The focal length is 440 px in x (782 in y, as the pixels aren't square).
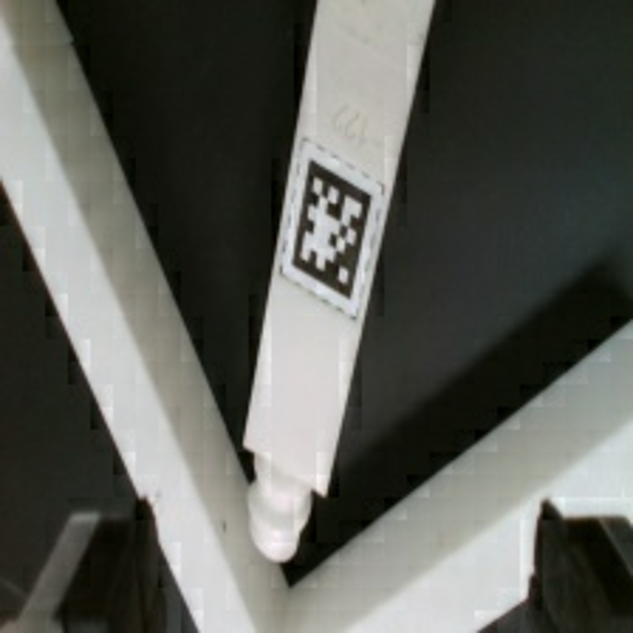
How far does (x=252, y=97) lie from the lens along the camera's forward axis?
158mm

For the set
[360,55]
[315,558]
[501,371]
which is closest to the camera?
[360,55]

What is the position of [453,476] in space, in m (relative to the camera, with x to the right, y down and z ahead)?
(0.050, 0.035, 0.170)

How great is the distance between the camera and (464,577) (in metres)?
0.154

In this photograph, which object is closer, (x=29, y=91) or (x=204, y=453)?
(x=29, y=91)

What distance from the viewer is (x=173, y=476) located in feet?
0.520

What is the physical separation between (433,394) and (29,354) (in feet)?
0.539

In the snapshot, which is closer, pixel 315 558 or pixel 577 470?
pixel 577 470

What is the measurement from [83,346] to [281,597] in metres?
0.094

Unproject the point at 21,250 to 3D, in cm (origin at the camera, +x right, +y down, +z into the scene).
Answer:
(-11.8, -1.4, 17.7)

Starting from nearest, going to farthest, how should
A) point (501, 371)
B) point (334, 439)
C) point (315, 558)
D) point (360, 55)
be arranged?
point (360, 55), point (334, 439), point (501, 371), point (315, 558)

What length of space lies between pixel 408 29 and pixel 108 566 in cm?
10.2

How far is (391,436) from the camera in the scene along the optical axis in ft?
0.582

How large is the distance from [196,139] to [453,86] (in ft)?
0.300

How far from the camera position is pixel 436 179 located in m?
0.157

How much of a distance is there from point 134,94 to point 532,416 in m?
0.159

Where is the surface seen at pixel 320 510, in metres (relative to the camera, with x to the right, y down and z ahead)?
(0.000, 0.047, 0.186)

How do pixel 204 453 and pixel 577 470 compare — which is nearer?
pixel 577 470

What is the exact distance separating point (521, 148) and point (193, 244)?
0.393 feet

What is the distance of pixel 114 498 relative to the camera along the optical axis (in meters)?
0.194

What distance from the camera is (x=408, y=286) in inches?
6.51

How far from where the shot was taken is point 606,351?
0.159 m

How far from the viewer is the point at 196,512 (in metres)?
0.161
